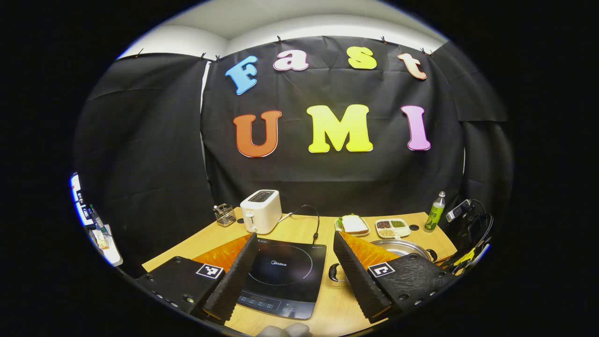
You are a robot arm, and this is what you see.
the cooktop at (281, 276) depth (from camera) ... 12 inches
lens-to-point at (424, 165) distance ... 25 inches
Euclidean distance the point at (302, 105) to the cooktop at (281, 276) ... 32 inches
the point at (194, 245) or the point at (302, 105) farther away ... the point at (302, 105)
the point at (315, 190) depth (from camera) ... 31 inches
